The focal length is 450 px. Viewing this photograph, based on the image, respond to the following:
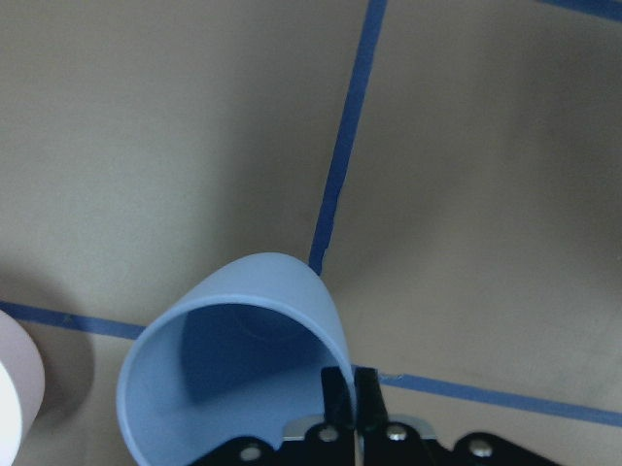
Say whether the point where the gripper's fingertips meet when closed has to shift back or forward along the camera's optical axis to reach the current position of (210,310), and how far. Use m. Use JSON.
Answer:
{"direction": "forward", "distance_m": 0.077}

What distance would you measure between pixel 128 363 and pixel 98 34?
18.5 cm

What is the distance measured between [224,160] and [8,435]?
0.602ft

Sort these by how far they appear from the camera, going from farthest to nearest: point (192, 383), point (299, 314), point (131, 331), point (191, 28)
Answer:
point (131, 331), point (191, 28), point (192, 383), point (299, 314)

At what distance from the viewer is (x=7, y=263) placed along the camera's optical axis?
0.27m

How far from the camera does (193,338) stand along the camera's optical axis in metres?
0.21

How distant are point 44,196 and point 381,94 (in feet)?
0.66

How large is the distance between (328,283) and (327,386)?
13.1 cm

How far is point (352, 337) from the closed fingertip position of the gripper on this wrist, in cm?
12.1

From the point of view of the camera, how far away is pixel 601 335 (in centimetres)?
28.6

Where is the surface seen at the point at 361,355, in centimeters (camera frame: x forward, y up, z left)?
(28.3, -7.6, -3.0)

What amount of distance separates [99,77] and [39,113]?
0.04 meters

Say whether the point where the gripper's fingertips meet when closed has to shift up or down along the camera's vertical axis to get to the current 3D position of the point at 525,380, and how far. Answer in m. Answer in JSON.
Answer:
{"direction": "down", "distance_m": 0.036}

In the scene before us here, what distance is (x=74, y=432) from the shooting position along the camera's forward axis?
28.4cm

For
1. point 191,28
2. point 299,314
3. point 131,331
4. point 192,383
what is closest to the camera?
point 299,314

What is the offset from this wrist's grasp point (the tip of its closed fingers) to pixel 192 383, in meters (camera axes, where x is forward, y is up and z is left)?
(0.038, -0.008, 0.066)

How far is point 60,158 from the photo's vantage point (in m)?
0.26

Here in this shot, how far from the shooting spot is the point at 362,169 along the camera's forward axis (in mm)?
261

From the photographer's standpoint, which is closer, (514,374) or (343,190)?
(343,190)

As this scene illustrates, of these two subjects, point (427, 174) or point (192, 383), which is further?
point (427, 174)

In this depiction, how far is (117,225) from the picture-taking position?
0.26 metres

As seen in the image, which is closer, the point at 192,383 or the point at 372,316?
the point at 192,383

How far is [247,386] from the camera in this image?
21.8 centimetres

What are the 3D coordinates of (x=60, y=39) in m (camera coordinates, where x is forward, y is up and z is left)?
(0.243, 0.106, 0.137)

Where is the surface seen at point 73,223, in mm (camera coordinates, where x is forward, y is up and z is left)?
(262, 6, 140)

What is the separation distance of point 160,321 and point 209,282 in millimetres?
31

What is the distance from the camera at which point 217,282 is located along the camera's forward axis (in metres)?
0.17
